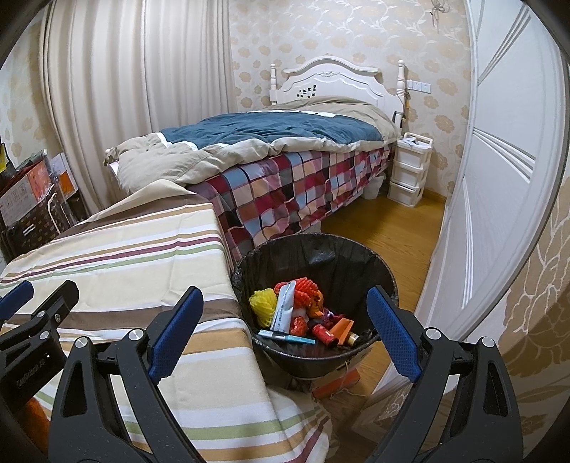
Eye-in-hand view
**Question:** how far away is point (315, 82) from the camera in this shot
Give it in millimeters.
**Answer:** 1925

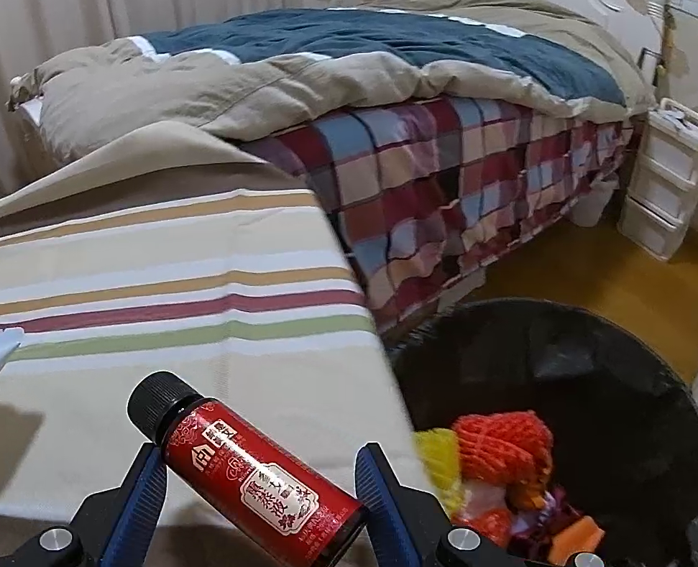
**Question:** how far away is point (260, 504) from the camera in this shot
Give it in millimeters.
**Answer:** 89

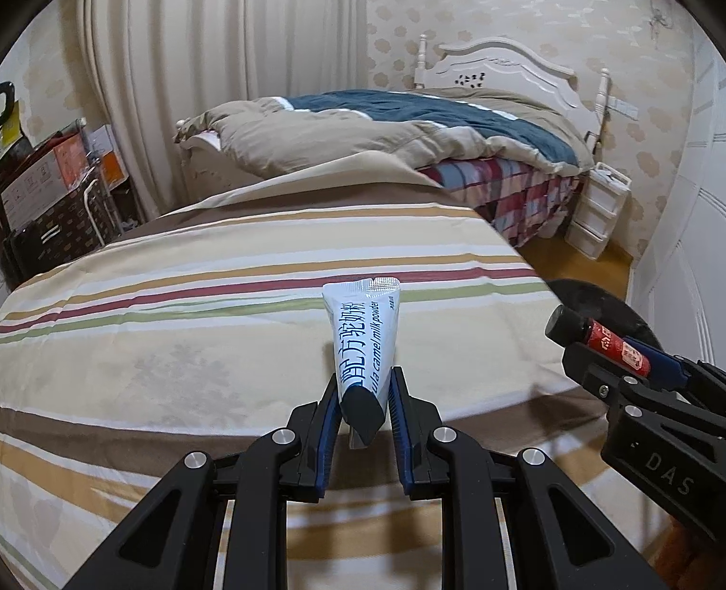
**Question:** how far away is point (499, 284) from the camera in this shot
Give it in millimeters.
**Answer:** 225

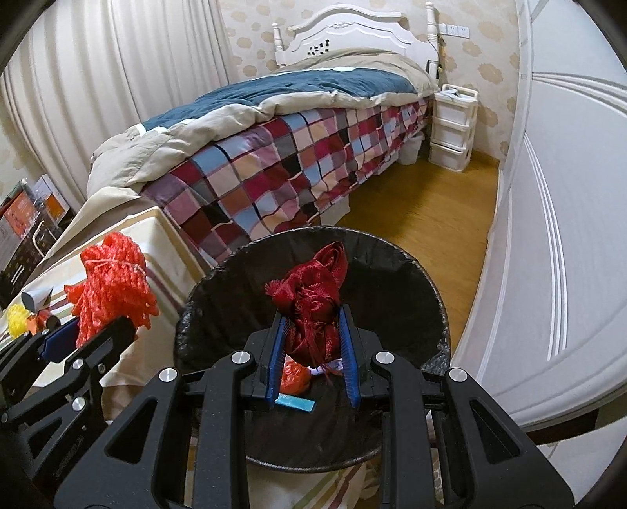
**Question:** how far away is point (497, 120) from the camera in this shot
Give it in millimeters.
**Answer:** 1174

